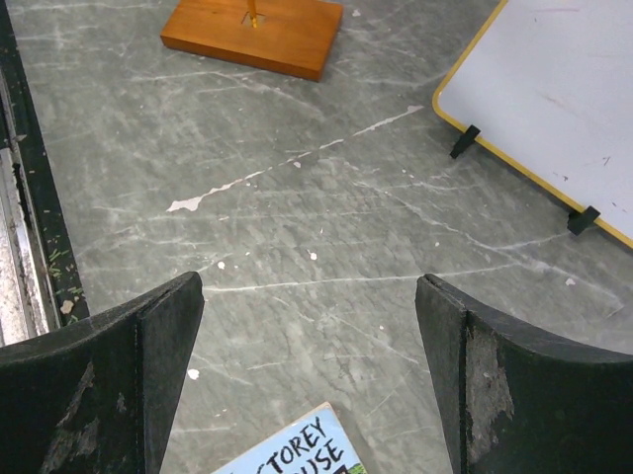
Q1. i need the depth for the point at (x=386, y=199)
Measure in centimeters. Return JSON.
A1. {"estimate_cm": 42.9}

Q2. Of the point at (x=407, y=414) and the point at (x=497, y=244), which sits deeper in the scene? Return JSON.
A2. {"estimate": "point at (x=497, y=244)"}

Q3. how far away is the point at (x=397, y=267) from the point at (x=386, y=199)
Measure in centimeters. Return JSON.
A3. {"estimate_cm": 7.8}

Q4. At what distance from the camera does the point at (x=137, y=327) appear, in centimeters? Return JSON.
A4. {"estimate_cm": 9.4}

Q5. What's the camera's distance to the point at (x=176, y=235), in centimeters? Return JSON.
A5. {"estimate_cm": 40.8}

